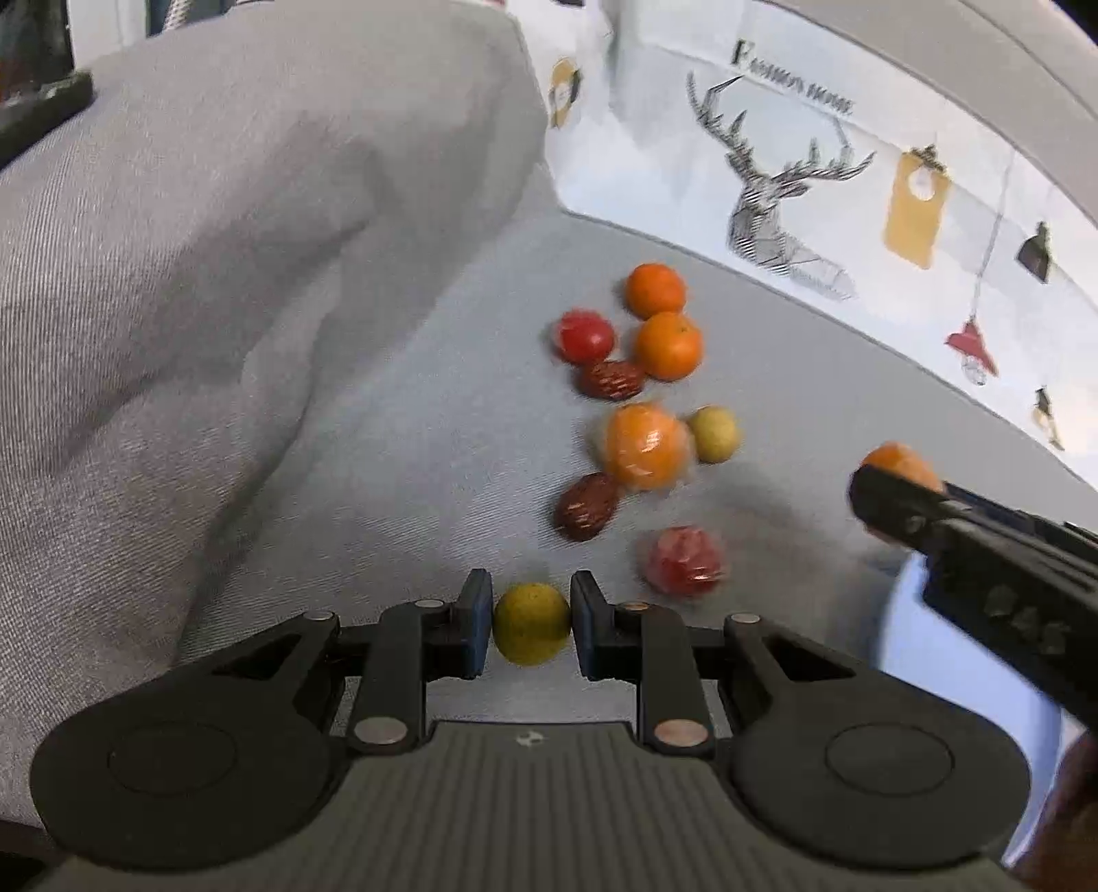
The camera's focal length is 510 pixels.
Question: What is the true 3D distance from the wrapped red fruit at 683,560 to the grey sofa seat at 426,426? Answer in a sentence.
Answer: distance from the wrapped red fruit at 683,560 to the grey sofa seat is roughly 0.13 m

Question: Along the viewing direction, how far away is the wrapped red fruit at 683,560? Answer in a sentence.
Answer: The camera sees the wrapped red fruit at 683,560 at a depth of 0.19 m.

Question: Could a parallel gripper set to 0.062 m close around the red tomato-like fruit at 584,337? Reply YES or NO.
Answer: YES

Question: Tell me which of the grey cushion and the red tomato-like fruit at 584,337 is more distant from the lens. Answer in a sentence.
Answer: Of the two, the grey cushion and the red tomato-like fruit at 584,337, the farther is the red tomato-like fruit.

Question: I need to know which is nearer the camera, the grey sofa seat or the small yellow-green fruit at 532,623. Answer in a sentence.
Answer: Of the grey sofa seat and the small yellow-green fruit at 532,623, the shallower in depth is the small yellow-green fruit.

Question: Can you measure the small yellow-green fruit at 532,623 to the grey cushion at 206,275? Answer in a sentence.
Answer: A straight line from the small yellow-green fruit at 532,623 to the grey cushion would be 0.14 m long.

